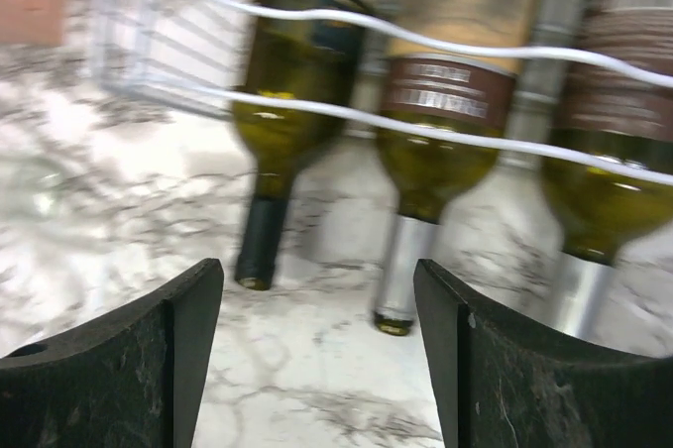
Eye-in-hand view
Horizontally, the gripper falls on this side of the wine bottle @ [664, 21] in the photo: left
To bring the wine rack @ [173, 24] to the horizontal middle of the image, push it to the right.
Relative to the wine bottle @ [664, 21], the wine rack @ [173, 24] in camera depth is farther.
